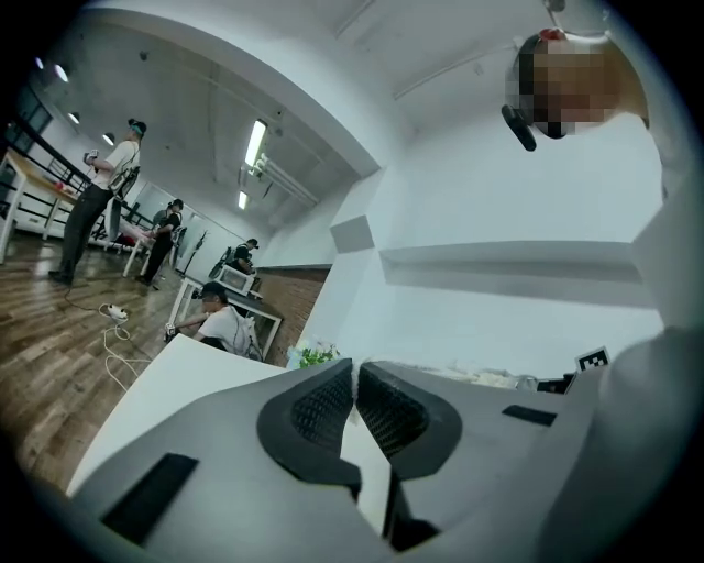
Between the spot at (322,256) and the spot at (484,321), the one lying at greater depth is the spot at (322,256).
Of the pair the spot at (337,333) and the spot at (341,161), the one farther out is the spot at (341,161).
A straight line from the spot at (484,321) to the spot at (322,256) would be 149 centimeters long.
As the crow flies, the spot at (342,151) to the spot at (345,236) is 72 centimeters.
The segment joining the spot at (337,333) and the spot at (341,161) has a length of 267 centimeters.
The photo places the spot at (353,268) at a depth of 107 centimeters.
The distance from the camera to the spot at (342,151) is 115 centimeters.
